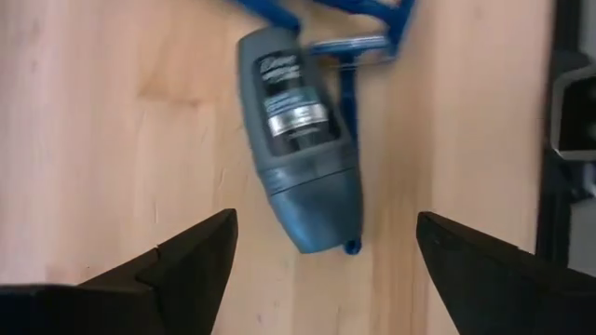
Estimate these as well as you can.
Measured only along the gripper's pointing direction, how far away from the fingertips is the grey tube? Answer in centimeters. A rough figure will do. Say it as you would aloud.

four centimetres

